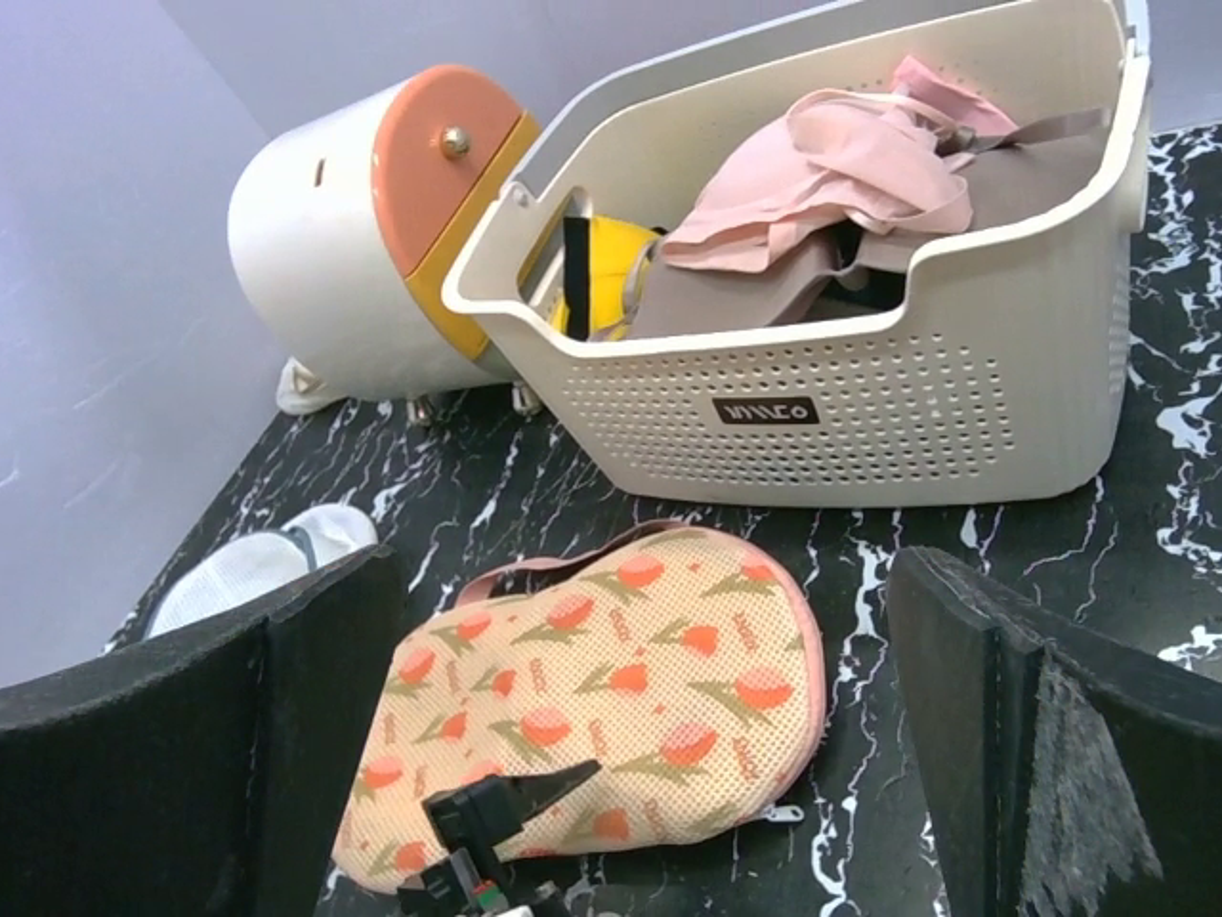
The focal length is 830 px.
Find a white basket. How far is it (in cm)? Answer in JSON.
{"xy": [965, 386], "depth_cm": 39.1}
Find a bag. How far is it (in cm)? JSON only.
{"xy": [644, 669], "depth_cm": 44.4}
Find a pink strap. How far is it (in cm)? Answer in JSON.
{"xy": [543, 564], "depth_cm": 56.9}
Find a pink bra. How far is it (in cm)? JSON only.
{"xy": [841, 163], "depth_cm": 44.4}
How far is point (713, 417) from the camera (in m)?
0.464
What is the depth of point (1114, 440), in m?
0.448
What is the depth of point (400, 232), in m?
0.559
